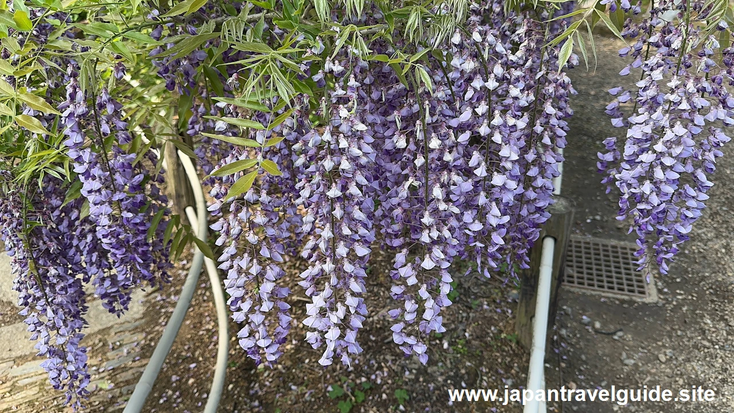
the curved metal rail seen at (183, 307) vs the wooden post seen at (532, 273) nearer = curved metal rail
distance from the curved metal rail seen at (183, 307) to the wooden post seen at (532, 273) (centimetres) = 80
